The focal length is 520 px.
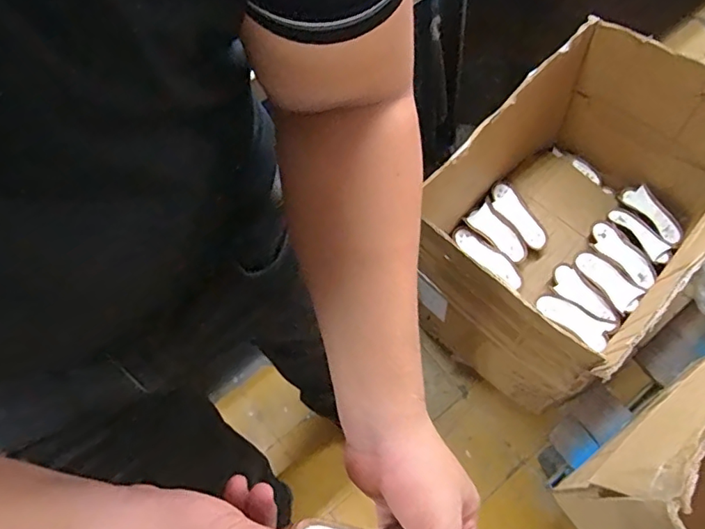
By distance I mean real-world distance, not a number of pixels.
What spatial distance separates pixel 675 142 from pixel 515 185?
391 millimetres

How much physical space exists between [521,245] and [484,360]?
32.1cm

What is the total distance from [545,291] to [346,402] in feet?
3.133

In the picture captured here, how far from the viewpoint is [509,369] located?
1.051 meters

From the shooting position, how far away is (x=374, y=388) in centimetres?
37.7

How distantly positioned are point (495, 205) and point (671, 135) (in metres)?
0.438

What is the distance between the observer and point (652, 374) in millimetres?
966

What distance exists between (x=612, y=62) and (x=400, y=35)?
97.2 cm

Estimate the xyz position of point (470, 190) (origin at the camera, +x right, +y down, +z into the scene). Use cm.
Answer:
(31.3, -19.4, 134.4)

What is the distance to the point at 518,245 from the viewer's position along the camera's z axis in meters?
1.244

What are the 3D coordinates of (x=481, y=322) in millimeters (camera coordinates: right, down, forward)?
(252, 112, 989)

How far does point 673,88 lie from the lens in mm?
1065

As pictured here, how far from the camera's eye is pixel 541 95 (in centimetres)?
125.4

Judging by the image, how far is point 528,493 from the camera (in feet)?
3.762

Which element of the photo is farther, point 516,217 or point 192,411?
point 516,217

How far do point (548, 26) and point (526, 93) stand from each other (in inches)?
30.24

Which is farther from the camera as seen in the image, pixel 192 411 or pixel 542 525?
pixel 542 525

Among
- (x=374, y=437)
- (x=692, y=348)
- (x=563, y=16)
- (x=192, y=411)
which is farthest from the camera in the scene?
(x=563, y=16)

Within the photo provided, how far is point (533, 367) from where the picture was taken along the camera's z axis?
0.972 metres

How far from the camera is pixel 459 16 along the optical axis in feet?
3.664

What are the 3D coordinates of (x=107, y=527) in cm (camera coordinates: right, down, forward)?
(-13.0, 14.1, 29.9)

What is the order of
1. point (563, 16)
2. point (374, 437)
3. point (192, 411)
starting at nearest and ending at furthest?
point (374, 437)
point (192, 411)
point (563, 16)

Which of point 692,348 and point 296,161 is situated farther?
point 692,348
